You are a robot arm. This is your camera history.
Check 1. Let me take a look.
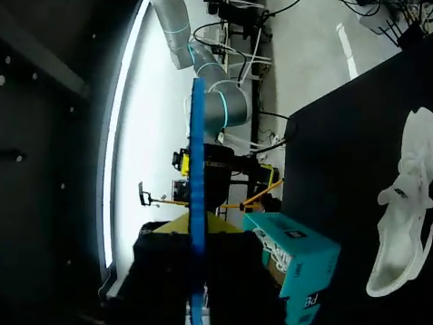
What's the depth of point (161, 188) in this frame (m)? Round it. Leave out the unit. 3.1
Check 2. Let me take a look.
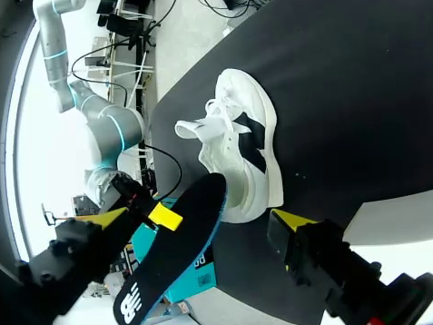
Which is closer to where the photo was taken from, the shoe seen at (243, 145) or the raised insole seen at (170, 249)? raised insole
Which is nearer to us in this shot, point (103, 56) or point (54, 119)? point (54, 119)
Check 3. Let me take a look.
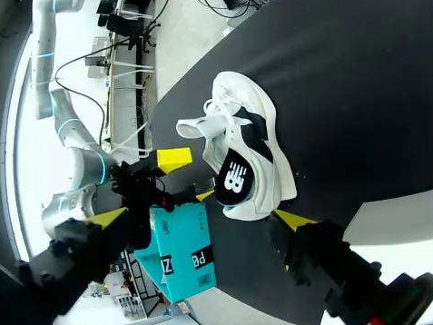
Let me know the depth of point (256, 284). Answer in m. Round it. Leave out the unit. 0.4
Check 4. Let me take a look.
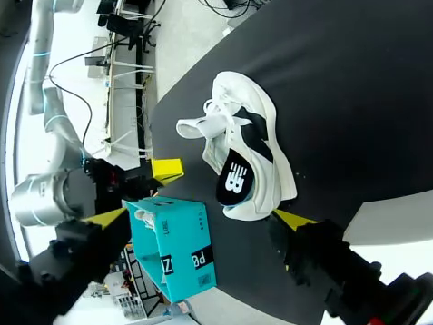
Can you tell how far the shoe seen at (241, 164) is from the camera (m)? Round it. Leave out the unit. 0.3
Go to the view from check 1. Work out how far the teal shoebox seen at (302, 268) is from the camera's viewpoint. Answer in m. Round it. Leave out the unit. 0.4
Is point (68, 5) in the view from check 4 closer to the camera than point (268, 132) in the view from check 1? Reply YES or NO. YES.
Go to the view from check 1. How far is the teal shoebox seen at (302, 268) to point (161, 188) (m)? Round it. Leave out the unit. 3.0
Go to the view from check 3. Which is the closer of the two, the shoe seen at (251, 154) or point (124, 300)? shoe seen at (251, 154)
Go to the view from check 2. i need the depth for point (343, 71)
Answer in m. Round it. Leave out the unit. 0.2
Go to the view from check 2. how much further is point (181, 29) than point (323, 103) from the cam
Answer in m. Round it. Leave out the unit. 1.8
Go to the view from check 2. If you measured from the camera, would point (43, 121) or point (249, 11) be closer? point (249, 11)
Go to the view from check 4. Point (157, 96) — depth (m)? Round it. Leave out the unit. 2.7
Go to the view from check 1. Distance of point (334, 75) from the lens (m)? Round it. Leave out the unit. 1.3
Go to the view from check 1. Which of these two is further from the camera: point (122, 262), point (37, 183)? point (122, 262)
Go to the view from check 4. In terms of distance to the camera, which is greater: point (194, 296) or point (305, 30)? point (194, 296)
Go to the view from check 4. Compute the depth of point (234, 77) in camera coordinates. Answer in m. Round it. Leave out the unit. 0.3
